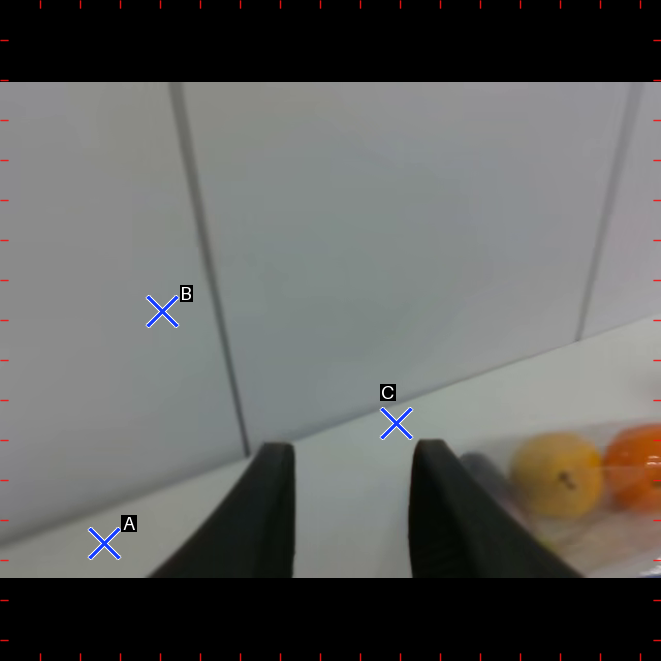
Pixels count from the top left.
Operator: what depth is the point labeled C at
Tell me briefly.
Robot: Approximately 55.7 centimetres.
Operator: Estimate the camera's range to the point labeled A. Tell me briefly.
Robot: 47.0 centimetres.
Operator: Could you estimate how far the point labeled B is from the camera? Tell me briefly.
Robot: It's about 41.8 centimetres away.
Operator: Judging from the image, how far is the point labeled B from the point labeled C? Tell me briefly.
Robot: 23.8 centimetres or so.
